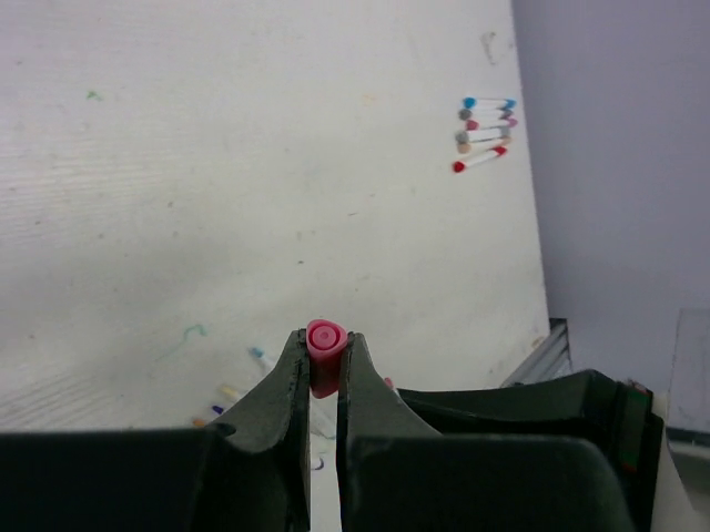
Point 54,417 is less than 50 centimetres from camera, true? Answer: yep
